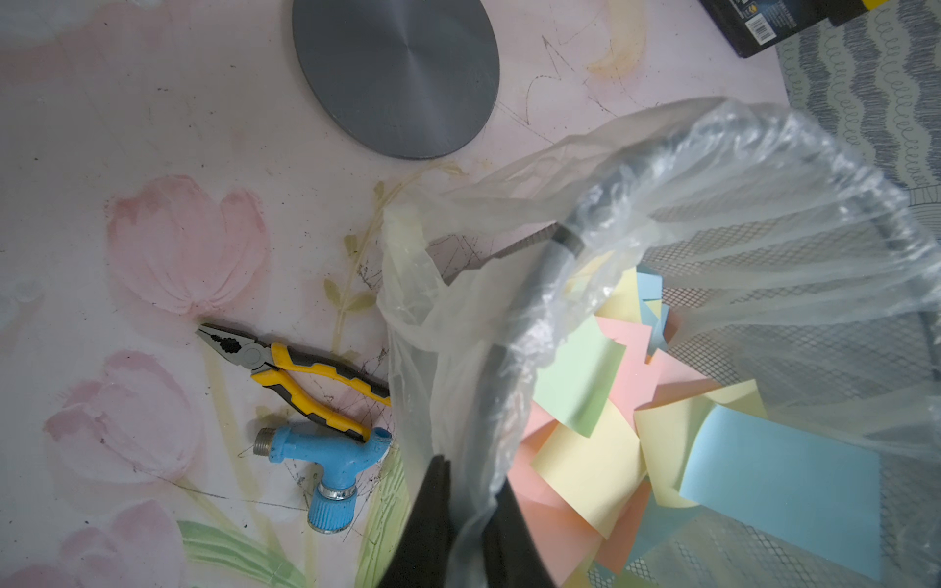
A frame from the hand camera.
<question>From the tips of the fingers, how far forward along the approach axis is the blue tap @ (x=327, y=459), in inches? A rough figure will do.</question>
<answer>5</answer>
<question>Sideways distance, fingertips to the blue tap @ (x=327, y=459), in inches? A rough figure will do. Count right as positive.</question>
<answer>-5</answer>
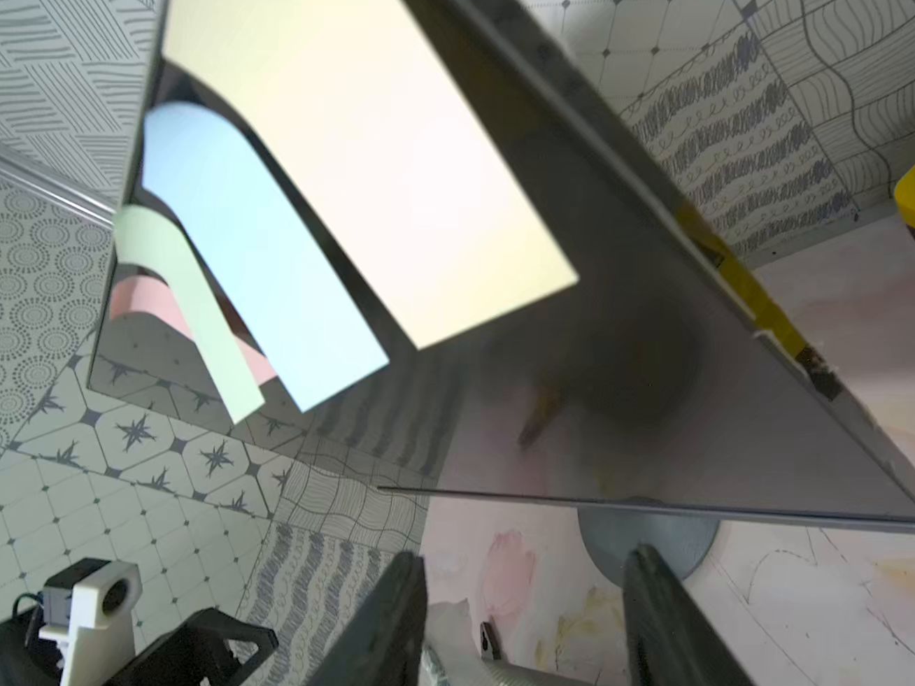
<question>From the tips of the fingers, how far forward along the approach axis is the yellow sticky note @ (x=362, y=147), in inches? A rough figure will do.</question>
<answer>1</answer>
